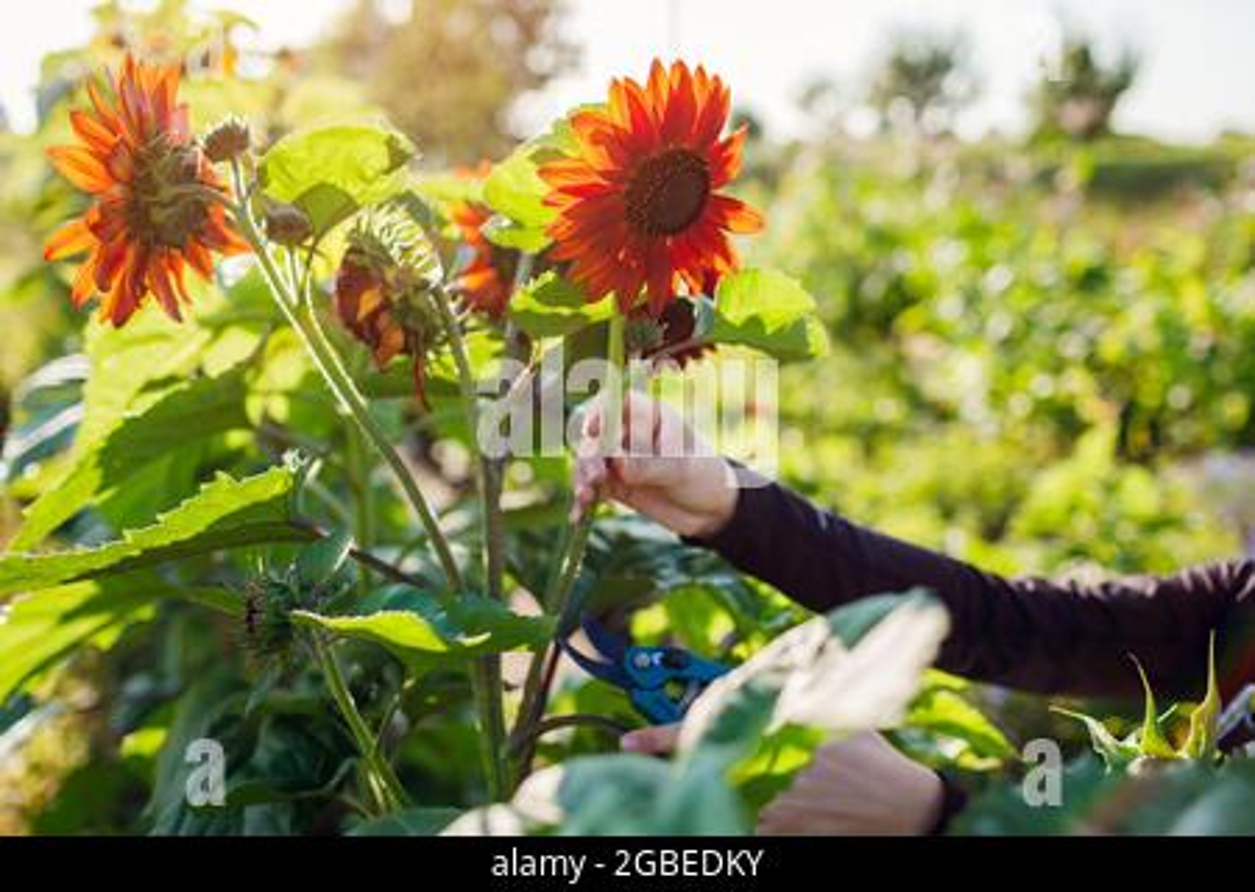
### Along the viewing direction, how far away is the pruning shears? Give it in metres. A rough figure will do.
1.5 m

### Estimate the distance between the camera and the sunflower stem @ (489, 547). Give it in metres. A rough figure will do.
1.4 m

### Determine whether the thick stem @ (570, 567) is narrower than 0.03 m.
yes

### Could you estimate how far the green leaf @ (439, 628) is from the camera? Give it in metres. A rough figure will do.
1.3 m

